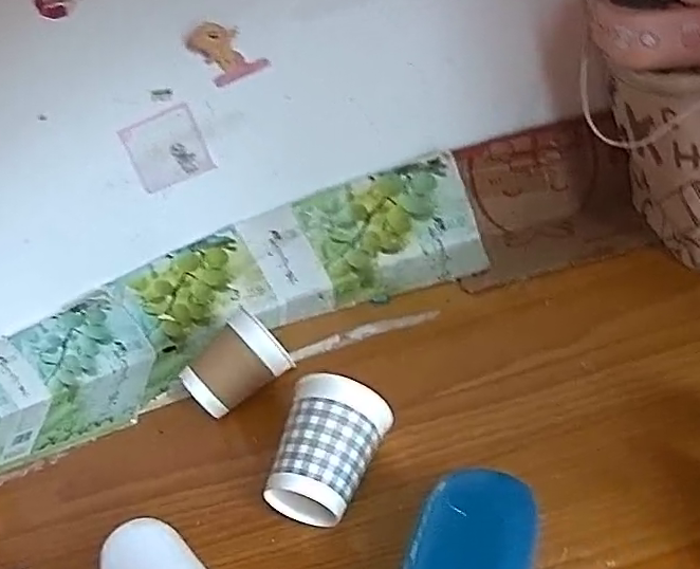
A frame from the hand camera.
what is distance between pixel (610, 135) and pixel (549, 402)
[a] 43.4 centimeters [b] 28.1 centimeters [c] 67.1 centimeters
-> b
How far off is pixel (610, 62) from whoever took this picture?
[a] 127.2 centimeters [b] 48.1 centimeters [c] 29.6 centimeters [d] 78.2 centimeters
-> b
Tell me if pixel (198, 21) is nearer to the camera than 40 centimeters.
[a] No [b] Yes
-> a
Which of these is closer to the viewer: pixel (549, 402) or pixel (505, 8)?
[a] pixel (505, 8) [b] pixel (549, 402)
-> b
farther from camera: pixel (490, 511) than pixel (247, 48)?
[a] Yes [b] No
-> b
